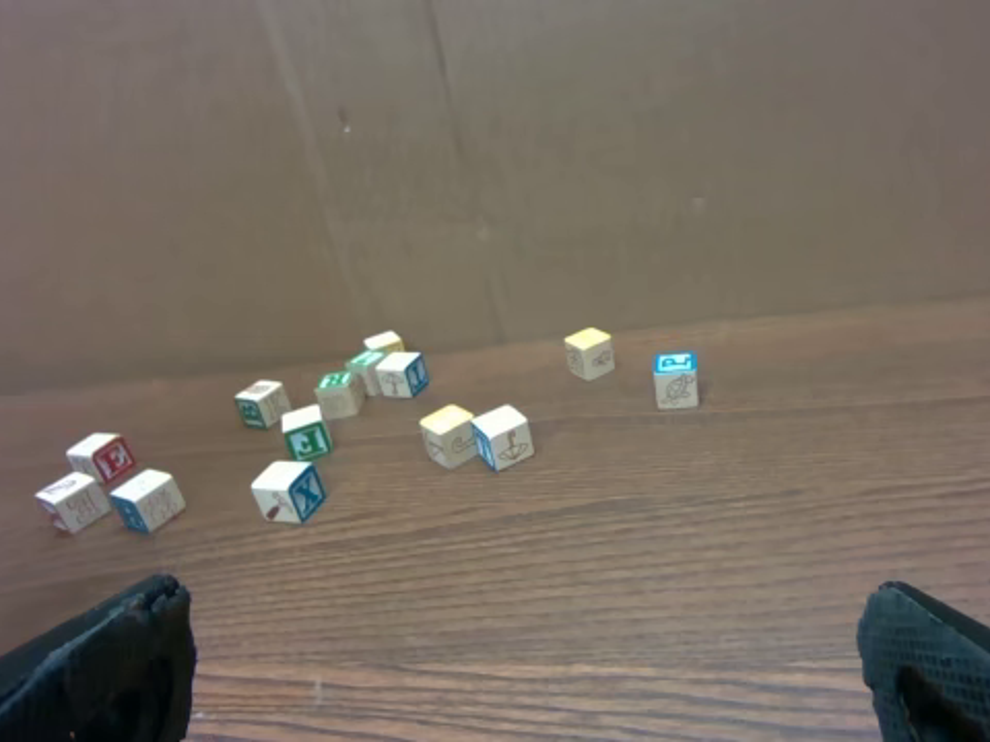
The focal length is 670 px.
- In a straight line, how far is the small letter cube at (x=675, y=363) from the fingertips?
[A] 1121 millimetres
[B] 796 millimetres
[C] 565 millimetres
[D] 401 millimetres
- D
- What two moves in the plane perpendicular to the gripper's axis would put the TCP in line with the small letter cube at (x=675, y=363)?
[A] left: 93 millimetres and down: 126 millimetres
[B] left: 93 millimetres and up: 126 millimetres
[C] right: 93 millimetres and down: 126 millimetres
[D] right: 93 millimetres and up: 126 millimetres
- C
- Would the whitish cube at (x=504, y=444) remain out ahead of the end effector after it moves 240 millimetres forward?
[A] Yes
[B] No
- A
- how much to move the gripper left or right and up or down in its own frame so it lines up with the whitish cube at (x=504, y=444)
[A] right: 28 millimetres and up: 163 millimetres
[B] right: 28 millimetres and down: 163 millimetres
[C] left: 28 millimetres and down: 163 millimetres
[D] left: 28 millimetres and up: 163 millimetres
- C
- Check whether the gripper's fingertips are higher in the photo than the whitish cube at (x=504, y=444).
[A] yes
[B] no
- B
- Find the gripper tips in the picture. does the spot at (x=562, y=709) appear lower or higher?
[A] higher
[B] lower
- B
